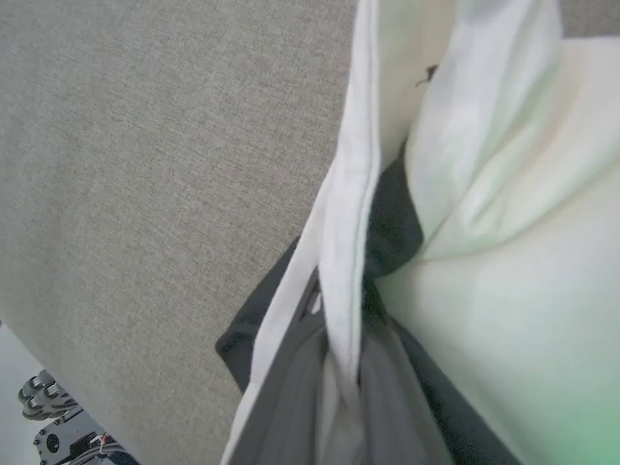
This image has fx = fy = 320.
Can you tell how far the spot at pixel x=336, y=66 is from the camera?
13.0 cm
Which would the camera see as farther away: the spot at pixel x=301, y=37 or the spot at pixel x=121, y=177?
the spot at pixel x=121, y=177
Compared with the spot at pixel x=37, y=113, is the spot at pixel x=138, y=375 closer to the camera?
yes
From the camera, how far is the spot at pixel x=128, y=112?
16.4 cm
